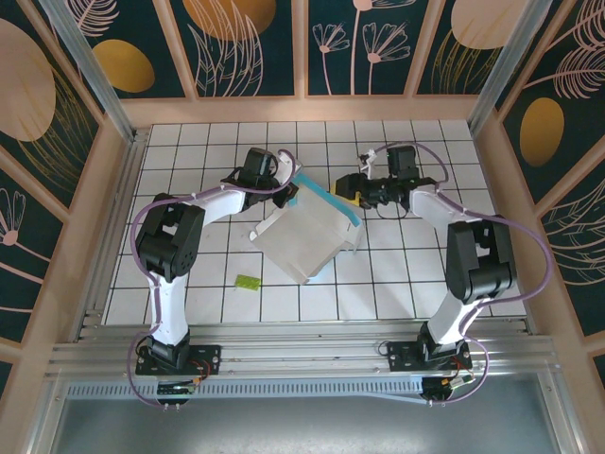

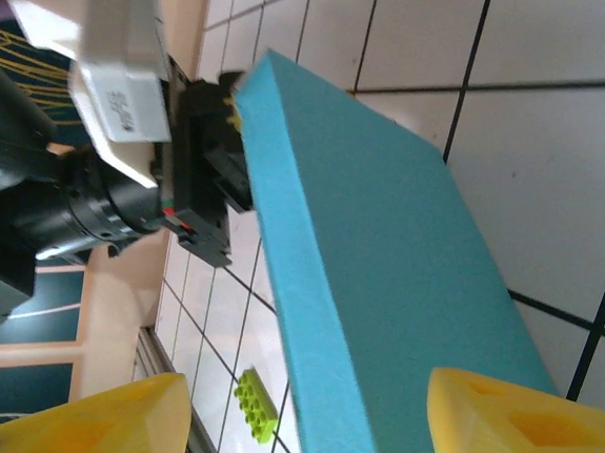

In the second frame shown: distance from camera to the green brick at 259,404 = 37.9 centimetres
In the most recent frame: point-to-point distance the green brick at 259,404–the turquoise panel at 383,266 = 29.0 centimetres
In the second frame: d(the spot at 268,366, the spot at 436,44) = 30.0 centimetres
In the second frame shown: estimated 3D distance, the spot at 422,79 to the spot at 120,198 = 19.4 centimetres
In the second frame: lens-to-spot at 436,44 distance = 25.8 centimetres
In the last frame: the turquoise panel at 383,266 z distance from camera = 14.1 centimetres
